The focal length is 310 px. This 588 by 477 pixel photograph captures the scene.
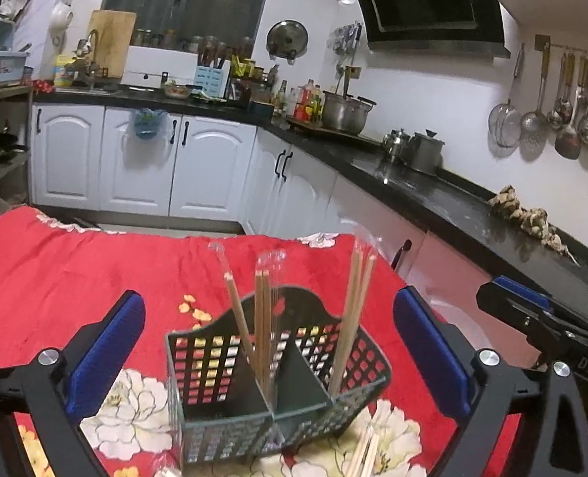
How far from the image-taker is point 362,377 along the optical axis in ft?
0.86

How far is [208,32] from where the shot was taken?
1.69 metres

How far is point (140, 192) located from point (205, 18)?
1.31m

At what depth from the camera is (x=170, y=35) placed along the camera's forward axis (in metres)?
1.57

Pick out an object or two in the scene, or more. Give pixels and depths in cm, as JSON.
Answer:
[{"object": "red floral tablecloth", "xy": [33, 282], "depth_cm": 30.1}, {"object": "dark perforated utensil caddy", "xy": [281, 397], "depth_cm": 26.0}]

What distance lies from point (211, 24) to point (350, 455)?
2301 mm

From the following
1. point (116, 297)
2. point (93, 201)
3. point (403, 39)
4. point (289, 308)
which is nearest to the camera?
point (289, 308)

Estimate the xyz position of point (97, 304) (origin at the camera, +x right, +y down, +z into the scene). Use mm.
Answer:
(-248, 91, 326)

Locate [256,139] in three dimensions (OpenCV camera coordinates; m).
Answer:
(-0.199, -0.533, 1.567)

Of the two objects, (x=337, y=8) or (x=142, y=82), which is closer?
(x=142, y=82)

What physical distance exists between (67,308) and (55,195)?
4.694ft

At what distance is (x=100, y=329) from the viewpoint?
78 mm

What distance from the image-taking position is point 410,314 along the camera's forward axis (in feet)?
0.32

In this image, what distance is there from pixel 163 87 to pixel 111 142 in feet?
1.93

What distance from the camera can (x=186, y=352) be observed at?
220 millimetres

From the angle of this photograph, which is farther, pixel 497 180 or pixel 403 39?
pixel 403 39

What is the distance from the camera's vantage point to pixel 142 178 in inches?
56.90

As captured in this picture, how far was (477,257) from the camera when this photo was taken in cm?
46.6
